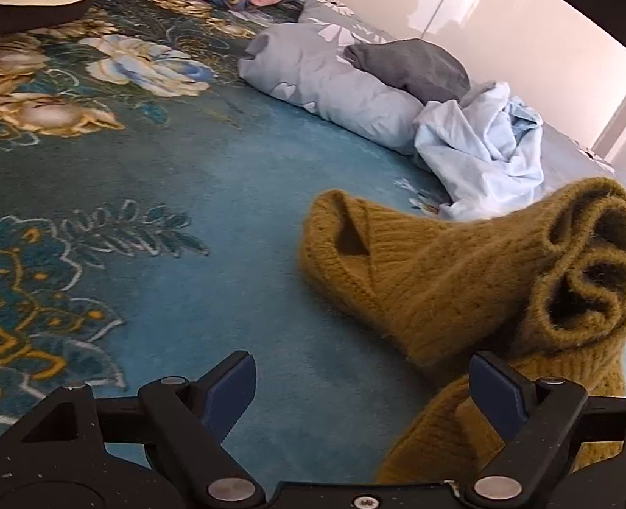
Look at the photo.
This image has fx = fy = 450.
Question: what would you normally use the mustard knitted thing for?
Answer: wearing to keep warm

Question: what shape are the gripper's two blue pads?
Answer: they look roughly rectangular.

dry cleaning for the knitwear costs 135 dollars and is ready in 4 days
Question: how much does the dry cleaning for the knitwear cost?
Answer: it costs 135 dollars.

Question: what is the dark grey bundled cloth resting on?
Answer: it's resting on the puffy grey-blue bedding.

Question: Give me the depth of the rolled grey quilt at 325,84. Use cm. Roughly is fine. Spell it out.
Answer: fifty-seven centimetres

